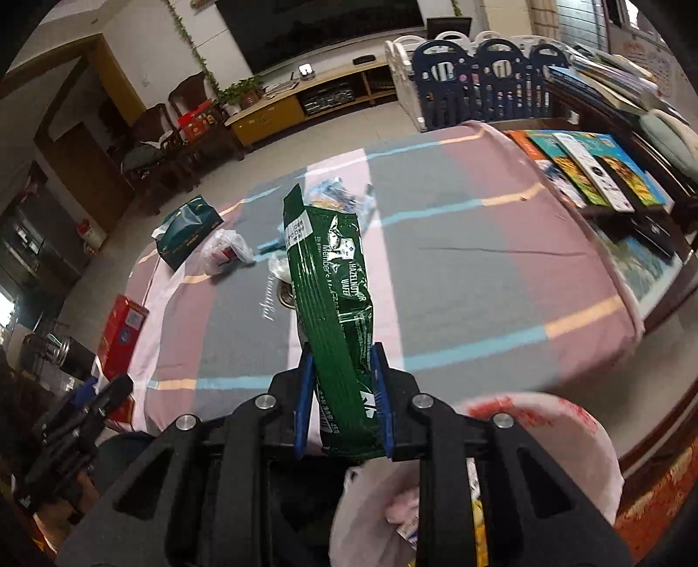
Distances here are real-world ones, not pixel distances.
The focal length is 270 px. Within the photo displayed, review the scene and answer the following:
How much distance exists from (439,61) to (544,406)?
1.540 metres

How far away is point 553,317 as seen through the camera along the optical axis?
0.717ft

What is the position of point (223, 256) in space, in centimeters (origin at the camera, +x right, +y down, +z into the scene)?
(-20.0, -4.4, 40.7)

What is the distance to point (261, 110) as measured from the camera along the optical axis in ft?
5.966

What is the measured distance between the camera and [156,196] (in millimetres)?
2410

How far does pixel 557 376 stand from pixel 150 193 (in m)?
3.312

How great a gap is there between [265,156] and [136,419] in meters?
2.115

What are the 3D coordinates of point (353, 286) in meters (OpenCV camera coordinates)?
(0.004, 0.002, 0.143)

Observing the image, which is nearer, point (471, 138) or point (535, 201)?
point (535, 201)

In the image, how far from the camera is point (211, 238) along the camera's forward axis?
40.7 cm

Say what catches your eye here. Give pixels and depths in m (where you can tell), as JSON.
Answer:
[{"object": "red box", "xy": [122, 336], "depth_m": 0.147}, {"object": "white bag-lined bin", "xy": [567, 441]}, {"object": "striped tablecloth", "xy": [480, 271], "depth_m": 0.281}, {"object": "green wafer wrapper", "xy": [334, 297]}]

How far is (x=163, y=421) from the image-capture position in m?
0.293

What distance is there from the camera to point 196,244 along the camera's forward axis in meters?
0.502

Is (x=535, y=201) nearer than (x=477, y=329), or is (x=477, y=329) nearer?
(x=477, y=329)

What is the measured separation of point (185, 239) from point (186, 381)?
0.988 feet

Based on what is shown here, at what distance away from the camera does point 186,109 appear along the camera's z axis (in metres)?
1.980

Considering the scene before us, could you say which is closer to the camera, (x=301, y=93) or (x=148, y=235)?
(x=301, y=93)

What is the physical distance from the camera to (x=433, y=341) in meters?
0.256
